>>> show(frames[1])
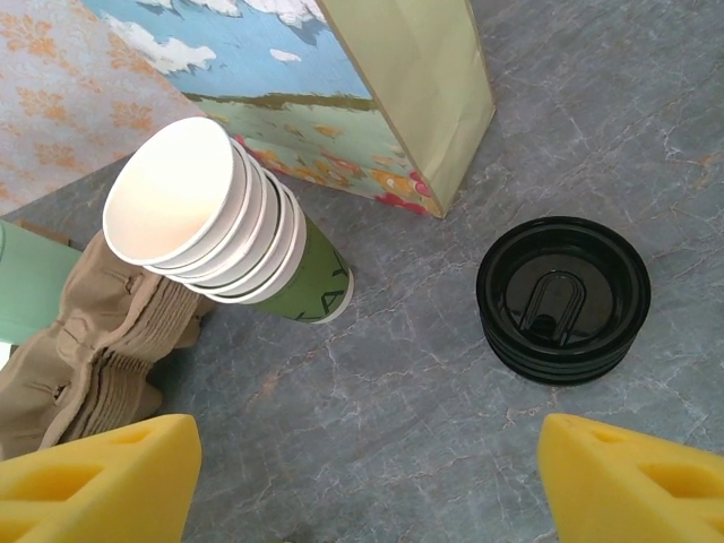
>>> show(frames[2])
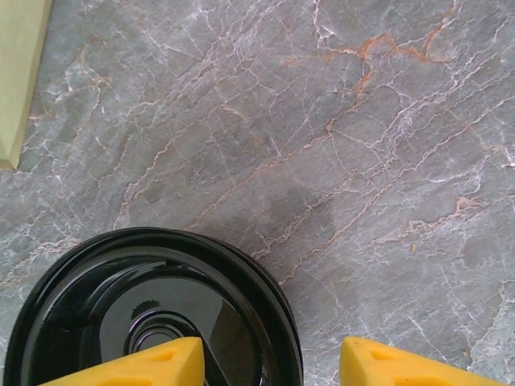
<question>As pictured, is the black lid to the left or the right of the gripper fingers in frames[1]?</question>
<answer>Right</answer>
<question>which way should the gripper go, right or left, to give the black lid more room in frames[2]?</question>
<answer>Right</answer>
